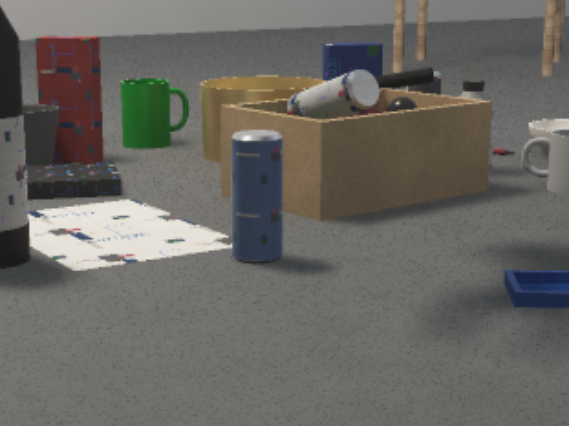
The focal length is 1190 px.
(1) How far does the camera sit from the surface at (266, 209) in m? Reply in plain English.
Solution: The surface at (266, 209) lies at roughly 1.22 m from the camera.
(2) For this image, determine the depth of the mug at (562, 159). [m] Reply in plain English.
Solution: The distance from the camera to the mug at (562, 159) comes out to 1.59 m.
(3) What's nearer the camera in this picture, the book at (74, 181) or the tray at (568, 289)? Reply in plain English.
Solution: Of the tray at (568, 289) and the book at (74, 181), the one nearer the lens is the tray.
(4) I need to know which is nearer the camera, the surface at (194, 116) or the surface at (460, 119). Reply in plain English.
Solution: Out of the surface at (194, 116) and the surface at (460, 119), closest to the camera is the surface at (460, 119).
(5) How much distance separates the camera from the surface at (363, 97) in m? Reply in plain English.
Solution: The camera sees the surface at (363, 97) at a depth of 1.51 m.
